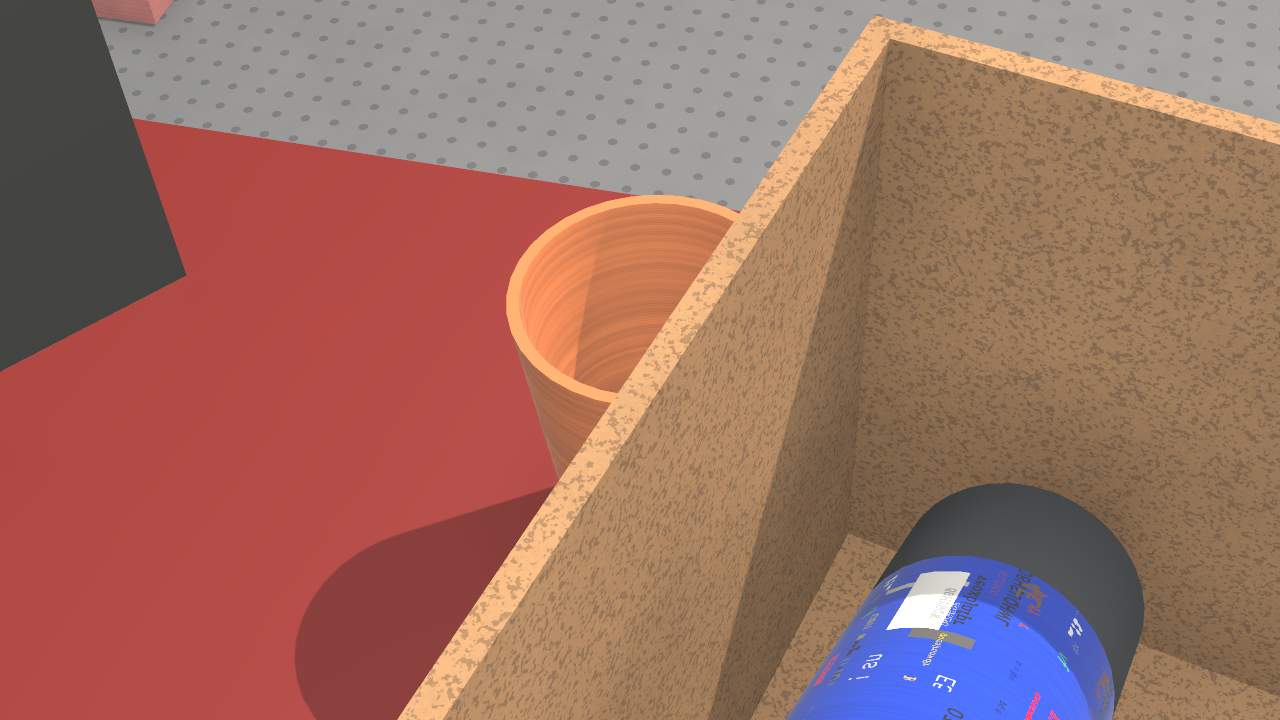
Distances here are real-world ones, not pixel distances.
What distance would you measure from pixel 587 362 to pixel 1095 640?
0.15 m

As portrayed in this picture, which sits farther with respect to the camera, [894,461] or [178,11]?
[178,11]

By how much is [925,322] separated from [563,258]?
92mm

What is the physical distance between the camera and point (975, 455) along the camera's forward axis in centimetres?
41.2

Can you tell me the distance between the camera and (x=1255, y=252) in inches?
12.98

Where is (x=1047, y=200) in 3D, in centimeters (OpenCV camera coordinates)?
(8.3, -3.3, 34.5)

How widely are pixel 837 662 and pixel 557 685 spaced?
0.274 feet

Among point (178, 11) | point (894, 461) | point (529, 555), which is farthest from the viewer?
point (178, 11)

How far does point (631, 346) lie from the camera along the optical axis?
1.479 feet

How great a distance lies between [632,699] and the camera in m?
0.32

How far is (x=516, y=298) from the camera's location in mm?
401

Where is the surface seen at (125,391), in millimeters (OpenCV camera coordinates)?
(-155, 9, 510)

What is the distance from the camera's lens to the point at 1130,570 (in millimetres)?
394

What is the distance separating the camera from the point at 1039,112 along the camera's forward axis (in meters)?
0.33

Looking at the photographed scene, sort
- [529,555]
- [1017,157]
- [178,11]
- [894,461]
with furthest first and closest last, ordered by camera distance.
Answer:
[178,11], [894,461], [1017,157], [529,555]

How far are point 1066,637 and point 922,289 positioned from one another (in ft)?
0.27

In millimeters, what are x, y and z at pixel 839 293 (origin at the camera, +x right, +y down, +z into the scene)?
(43, -14, 365)

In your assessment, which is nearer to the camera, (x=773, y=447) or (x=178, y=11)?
(x=773, y=447)

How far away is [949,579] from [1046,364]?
5.5 cm

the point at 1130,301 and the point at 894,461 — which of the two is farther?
the point at 894,461

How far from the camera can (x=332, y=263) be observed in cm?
54.2

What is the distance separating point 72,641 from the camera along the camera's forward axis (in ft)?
1.48
